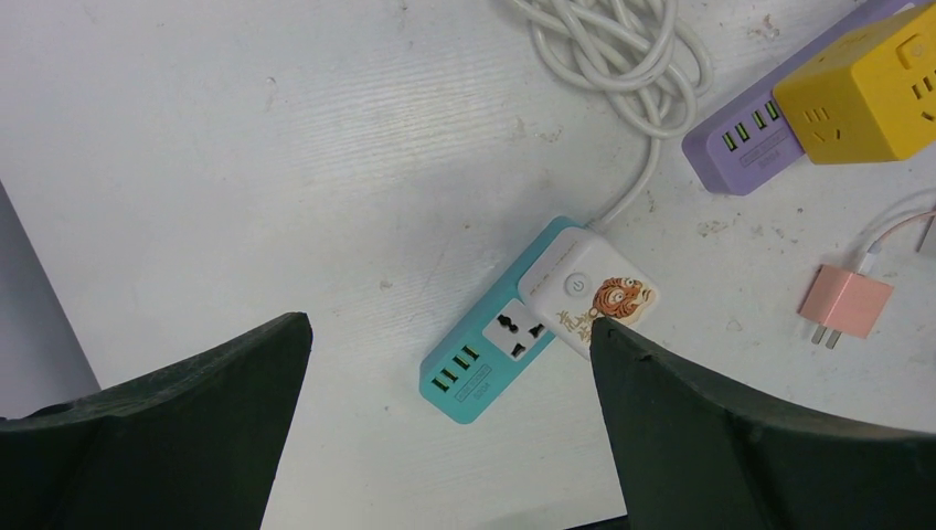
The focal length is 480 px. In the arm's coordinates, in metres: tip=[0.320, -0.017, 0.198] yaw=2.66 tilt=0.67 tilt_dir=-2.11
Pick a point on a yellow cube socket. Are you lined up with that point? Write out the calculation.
Yellow cube socket: at (855, 98)
Spot straight below the gripper: (447, 235)
Offset right in the image ~ 0.209 m
Offset up in the image ~ 0.084 m
Image right, in the arm's axes = (cos(yaw), sin(yaw)) = (cos(2.66), sin(2.66)) = (-0.886, 0.463)
Image up, in the arm's axes = (-sin(yaw), cos(yaw)) = (-0.463, -0.886)
Move = offset right * image right + offset up * image up = 0.209 * (-0.886, 0.463) + 0.084 * (-0.463, -0.886) = (-0.224, 0.022) m
New position = tip + move = (0.320, -0.017) + (-0.224, 0.022) = (0.096, 0.005) m
Length of the move = sqrt((-0.224)**2 + 0.022**2) = 0.225 m
Lined up (within 0.02 m)? 0.225 >= 0.02, so no
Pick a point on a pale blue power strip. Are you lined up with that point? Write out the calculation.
Pale blue power strip: at (472, 367)
Spot straight below the gripper: (447, 235)
Offset right in the image ~ 0.017 m
Offset up in the image ~ -0.087 m
Image right, in the arm's axes = (cos(yaw), sin(yaw)) = (cos(2.66), sin(2.66)) = (-0.886, 0.463)
Image up, in the arm's axes = (-sin(yaw), cos(yaw)) = (-0.463, -0.886)
Move = offset right * image right + offset up * image up = 0.017 * (-0.886, 0.463) + (-0.087) * (-0.463, -0.886) = (0.025, 0.085) m
New position = tip + move = (0.320, -0.017) + (0.025, 0.085) = (0.345, 0.068) m
Length of the move = sqrt(0.025**2 + 0.085**2) = 0.089 m
Lined up (within 0.02 m)? 0.089 >= 0.02, so no
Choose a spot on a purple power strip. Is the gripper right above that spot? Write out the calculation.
Purple power strip: at (735, 162)
Spot straight below the gripper: (447, 235)
Offset right in the image ~ 0.183 m
Offset up in the image ~ 0.053 m
Image right, in the arm's axes = (cos(yaw), sin(yaw)) = (cos(2.66), sin(2.66)) = (-0.886, 0.463)
Image up, in the arm's axes = (-sin(yaw), cos(yaw)) = (-0.463, -0.886)
Move = offset right * image right + offset up * image up = 0.183 * (-0.886, 0.463) + 0.053 * (-0.463, -0.886) = (-0.187, 0.038) m
New position = tip + move = (0.320, -0.017) + (-0.187, 0.038) = (0.133, 0.021) m
Length of the move = sqrt((-0.187)**2 + 0.038**2) = 0.191 m
Lined up (within 0.02 m)? 0.191 >= 0.02, so no
